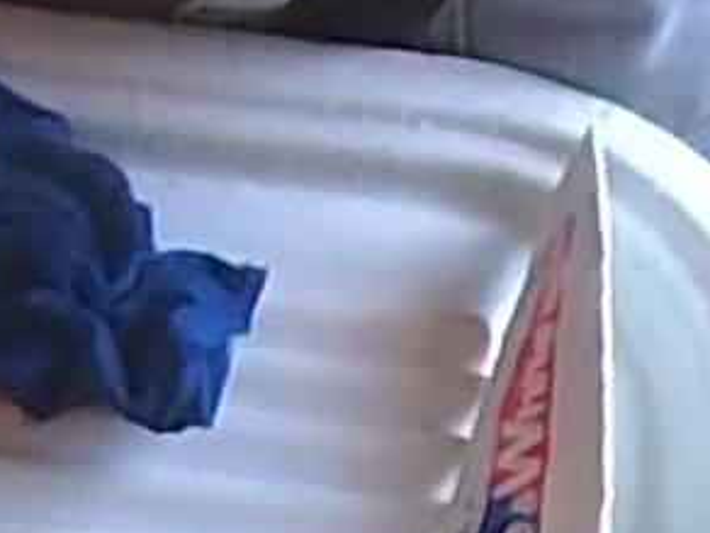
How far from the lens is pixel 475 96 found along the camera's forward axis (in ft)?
1.648

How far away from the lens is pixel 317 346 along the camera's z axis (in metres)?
0.475

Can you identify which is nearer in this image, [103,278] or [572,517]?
[572,517]

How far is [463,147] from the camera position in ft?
1.617

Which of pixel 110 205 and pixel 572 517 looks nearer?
pixel 572 517

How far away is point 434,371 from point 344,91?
84 millimetres

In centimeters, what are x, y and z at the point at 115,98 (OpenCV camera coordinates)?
(-6.7, -4.7, 49.4)

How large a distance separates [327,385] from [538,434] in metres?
0.064

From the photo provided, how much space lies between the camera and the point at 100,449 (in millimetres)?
450

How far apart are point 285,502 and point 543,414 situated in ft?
0.231

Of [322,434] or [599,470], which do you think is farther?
[322,434]

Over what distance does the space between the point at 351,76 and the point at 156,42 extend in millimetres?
56

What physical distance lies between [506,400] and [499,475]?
0.068 ft

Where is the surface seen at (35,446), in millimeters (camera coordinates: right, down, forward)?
(-82, 46, 447)

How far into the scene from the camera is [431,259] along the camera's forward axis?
19.37 inches

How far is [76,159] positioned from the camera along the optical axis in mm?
467

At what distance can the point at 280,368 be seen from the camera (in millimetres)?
469

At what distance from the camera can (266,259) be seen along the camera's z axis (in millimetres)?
484

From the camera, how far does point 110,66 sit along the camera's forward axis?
494mm

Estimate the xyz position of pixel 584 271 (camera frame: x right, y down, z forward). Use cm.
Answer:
(5.7, 0.1, 44.0)
